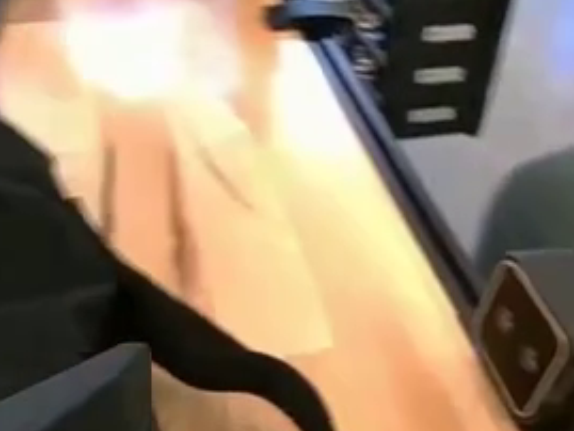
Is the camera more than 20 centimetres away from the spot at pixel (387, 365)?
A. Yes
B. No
A.
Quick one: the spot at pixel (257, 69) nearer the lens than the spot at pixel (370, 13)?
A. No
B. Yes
B.
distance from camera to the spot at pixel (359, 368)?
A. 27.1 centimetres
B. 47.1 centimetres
A.
